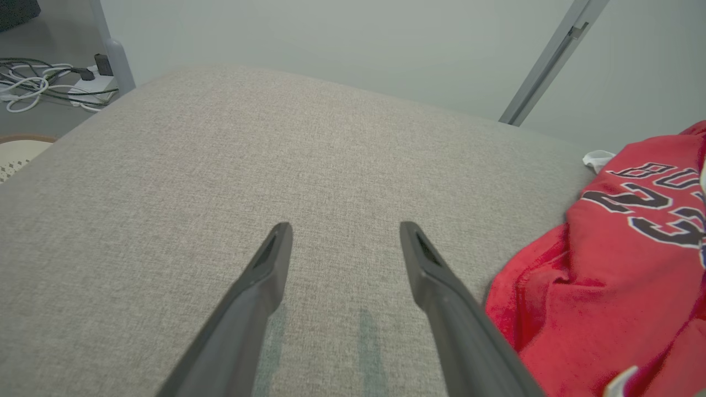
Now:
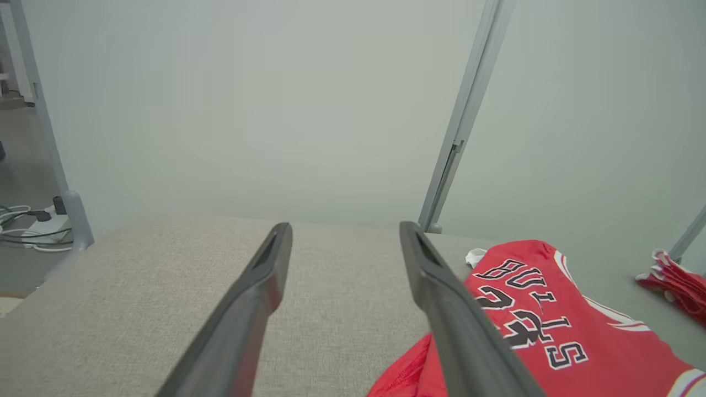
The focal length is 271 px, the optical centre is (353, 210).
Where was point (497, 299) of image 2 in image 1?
[649, 197]
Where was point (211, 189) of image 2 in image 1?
[265, 50]
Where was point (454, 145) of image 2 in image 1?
[574, 28]
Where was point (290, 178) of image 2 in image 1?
[358, 45]
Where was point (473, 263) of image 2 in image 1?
[596, 165]
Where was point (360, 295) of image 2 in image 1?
[471, 170]
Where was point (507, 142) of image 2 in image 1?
[640, 33]
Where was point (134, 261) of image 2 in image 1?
[199, 95]
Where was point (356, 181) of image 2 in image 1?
[436, 59]
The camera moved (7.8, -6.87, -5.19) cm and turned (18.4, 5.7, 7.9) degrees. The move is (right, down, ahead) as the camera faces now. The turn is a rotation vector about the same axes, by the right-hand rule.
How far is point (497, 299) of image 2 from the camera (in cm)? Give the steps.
In image 1: (649, 197)
Lens distortion: too large to triangulate
Estimated depth: about 30.4 cm
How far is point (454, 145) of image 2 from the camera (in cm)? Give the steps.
In image 1: (574, 28)
Lens distortion: too large to triangulate
Estimated depth: about 73.5 cm
